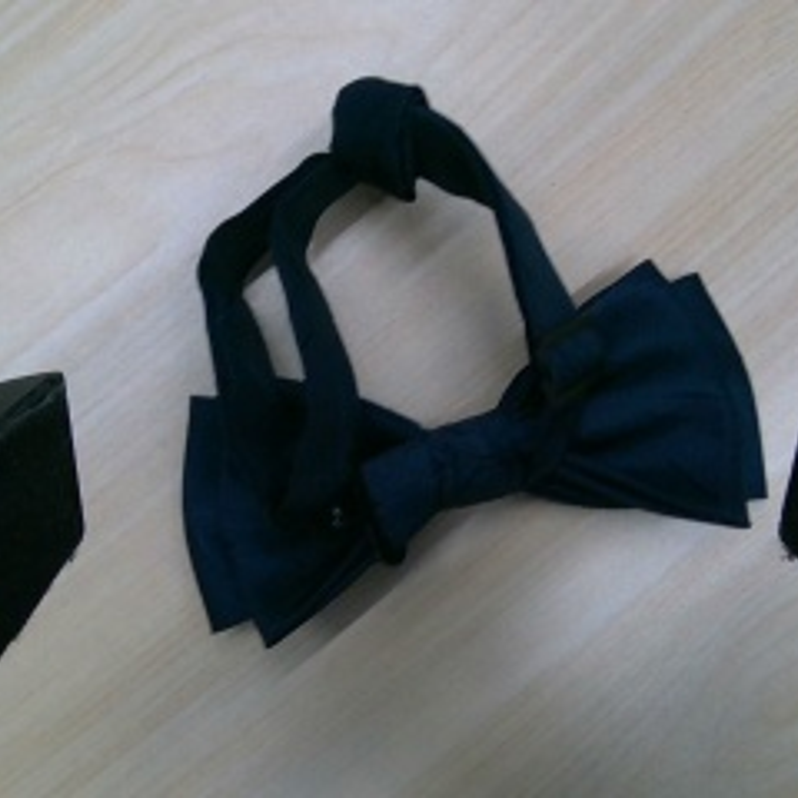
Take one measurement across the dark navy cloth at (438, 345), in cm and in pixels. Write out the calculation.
Actual size: about 8.4 cm
Edges: (372, 81), (478, 500)
Size in the image = sqrt((478 - 372)^2 + (500 - 81)^2) = 432 px
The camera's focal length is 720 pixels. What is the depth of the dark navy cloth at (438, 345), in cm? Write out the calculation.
Depth = focal length * actual size / size in the image = 720 * 8.4 / 432 = 14.0 cm
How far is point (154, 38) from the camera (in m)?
0.165
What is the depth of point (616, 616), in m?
0.149
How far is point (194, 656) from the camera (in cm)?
15.2
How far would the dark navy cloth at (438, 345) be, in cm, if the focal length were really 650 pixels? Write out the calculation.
Depth = focal length * actual size / size in the image = 650 * 8.4 / 432 = 12.6 cm
